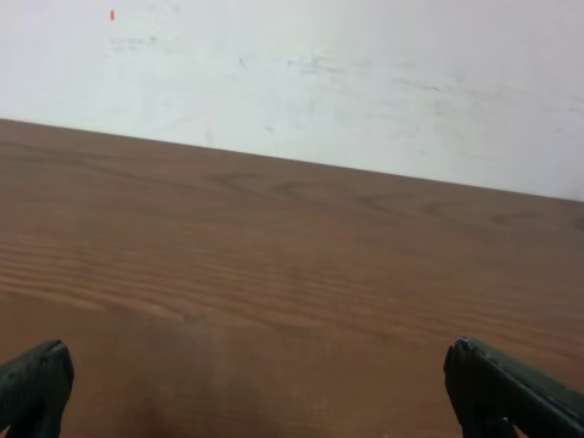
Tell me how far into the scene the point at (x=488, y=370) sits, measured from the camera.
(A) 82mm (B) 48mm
(A) 82mm
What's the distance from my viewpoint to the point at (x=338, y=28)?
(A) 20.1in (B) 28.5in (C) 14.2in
(A) 20.1in
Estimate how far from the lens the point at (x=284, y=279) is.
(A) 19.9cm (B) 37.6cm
(B) 37.6cm
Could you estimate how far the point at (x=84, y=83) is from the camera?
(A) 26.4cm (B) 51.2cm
(B) 51.2cm
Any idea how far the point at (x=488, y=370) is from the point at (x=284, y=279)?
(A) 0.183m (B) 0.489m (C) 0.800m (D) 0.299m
(D) 0.299m
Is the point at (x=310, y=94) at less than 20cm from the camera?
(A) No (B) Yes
(A) No
